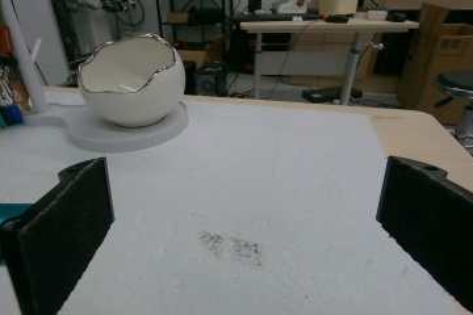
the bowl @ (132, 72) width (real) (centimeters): 12.5
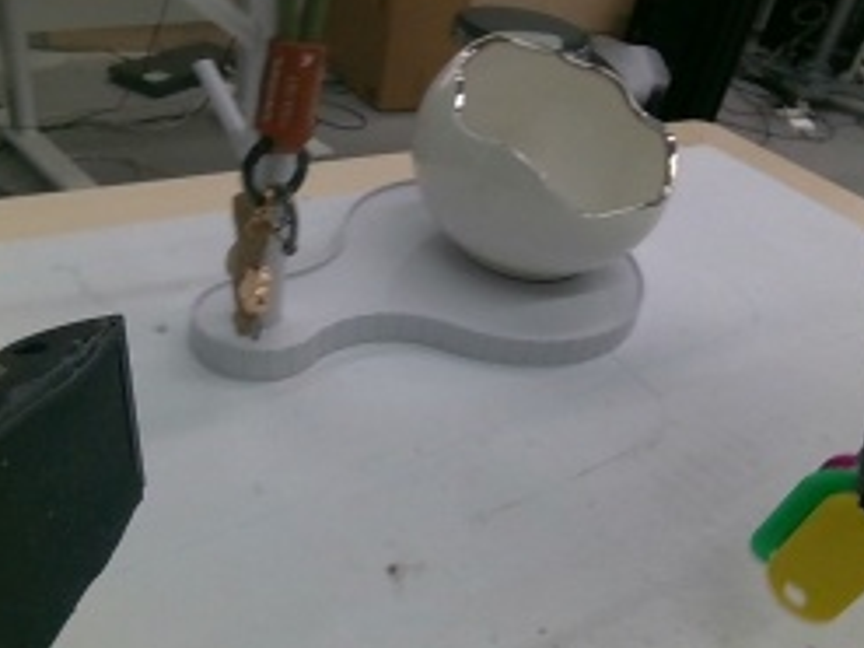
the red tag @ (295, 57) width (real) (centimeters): 1.9
